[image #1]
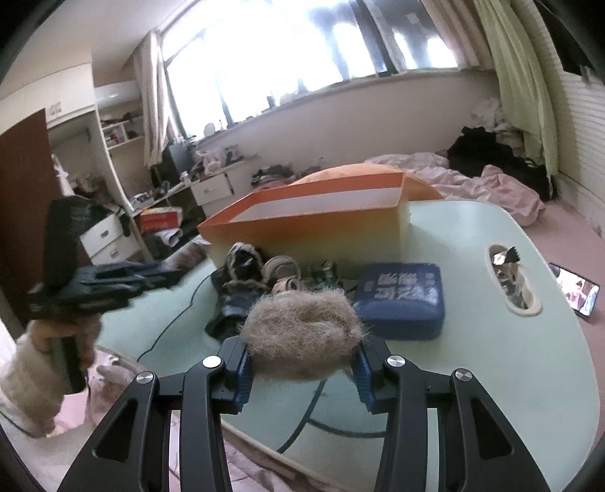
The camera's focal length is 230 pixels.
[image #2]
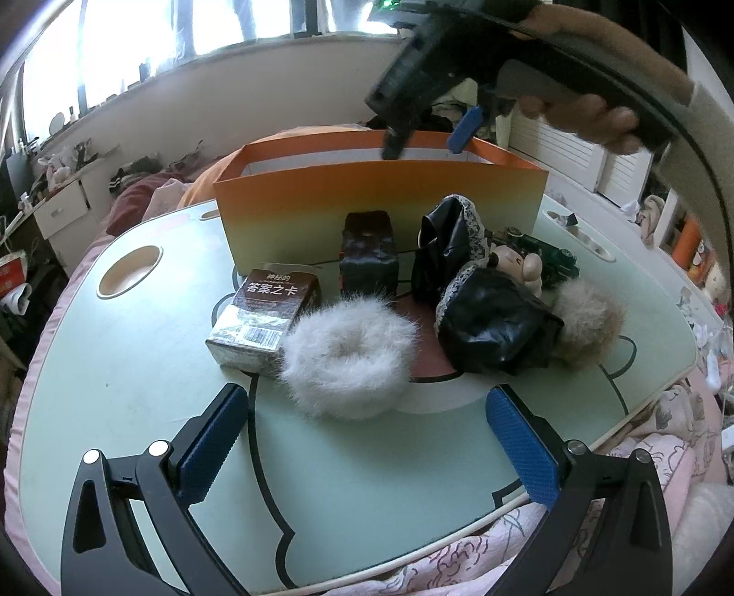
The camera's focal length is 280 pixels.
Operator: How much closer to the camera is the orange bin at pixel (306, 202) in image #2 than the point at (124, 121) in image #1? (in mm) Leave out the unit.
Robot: 1444
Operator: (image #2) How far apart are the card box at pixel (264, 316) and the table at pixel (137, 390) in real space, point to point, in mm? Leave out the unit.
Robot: 89
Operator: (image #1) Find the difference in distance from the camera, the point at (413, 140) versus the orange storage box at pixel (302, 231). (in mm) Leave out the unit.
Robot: 967
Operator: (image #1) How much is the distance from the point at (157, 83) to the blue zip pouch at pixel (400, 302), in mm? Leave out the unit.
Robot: 2661
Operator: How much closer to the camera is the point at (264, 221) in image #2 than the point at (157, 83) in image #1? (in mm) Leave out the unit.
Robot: 1319
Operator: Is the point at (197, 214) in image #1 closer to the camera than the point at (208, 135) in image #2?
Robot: no
